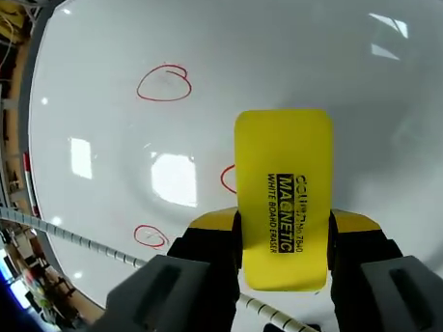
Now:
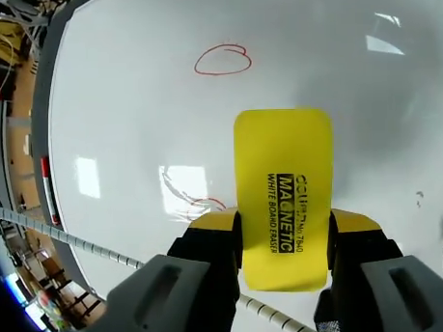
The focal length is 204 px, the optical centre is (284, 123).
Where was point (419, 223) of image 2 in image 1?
hidden
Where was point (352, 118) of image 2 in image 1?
hidden
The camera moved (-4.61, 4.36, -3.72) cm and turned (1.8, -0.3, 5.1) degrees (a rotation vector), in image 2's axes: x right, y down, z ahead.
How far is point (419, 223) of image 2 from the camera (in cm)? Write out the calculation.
In image 1: hidden, so can't triangulate
Estimated depth ≈ 19.5 cm
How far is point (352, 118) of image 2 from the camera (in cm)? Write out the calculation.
In image 1: hidden, so can't triangulate
Estimated depth ≈ 19.6 cm
